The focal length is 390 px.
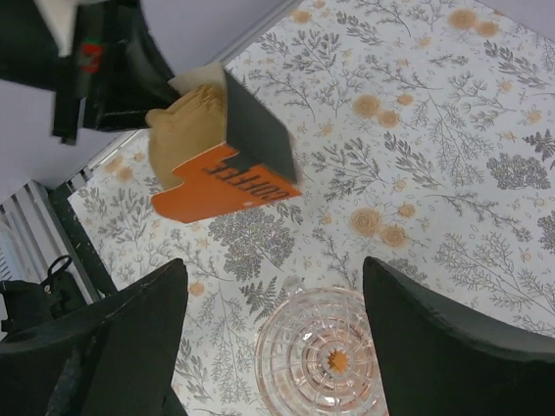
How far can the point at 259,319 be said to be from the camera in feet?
1.632

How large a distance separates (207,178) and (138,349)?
178 millimetres

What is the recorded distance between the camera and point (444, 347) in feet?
0.250

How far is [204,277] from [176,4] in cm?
45.0

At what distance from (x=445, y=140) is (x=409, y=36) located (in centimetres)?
19.3

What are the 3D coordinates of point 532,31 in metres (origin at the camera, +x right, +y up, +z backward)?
(0.364, 0.251, -0.549)

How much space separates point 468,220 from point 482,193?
0.042 meters

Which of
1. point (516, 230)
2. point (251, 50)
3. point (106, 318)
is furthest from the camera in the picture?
point (251, 50)

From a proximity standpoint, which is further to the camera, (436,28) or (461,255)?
(436,28)

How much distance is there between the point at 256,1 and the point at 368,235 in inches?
19.94

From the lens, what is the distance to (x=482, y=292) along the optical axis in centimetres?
44.3

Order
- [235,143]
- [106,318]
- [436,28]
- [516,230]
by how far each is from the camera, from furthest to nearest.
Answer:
[436,28] > [516,230] > [235,143] > [106,318]

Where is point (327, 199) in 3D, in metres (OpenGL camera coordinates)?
(0.069, 0.012, -0.536)

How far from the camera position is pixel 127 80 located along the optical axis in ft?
0.783

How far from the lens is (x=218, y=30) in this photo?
72.2 centimetres

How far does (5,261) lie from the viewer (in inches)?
25.30

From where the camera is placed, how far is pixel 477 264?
0.455m

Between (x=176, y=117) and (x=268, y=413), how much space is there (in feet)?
1.213

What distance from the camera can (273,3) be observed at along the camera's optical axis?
0.750m

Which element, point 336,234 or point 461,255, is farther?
point 336,234

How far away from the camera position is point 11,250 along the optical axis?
0.649 m

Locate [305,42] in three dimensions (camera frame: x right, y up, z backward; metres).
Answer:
(0.047, 0.278, -0.650)

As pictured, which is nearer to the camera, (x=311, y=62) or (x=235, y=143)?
(x=235, y=143)
